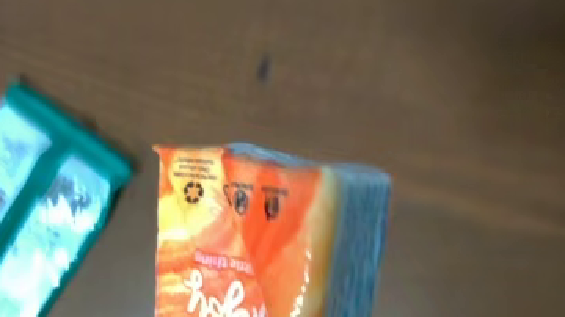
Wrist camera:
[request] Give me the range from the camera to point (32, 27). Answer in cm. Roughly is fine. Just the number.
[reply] 45
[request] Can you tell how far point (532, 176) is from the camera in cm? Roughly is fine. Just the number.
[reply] 35
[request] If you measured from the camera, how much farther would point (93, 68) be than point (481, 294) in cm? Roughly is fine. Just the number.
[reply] 9
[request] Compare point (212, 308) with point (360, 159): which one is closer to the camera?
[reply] point (212, 308)
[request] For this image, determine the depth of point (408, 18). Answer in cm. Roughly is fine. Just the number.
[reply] 38
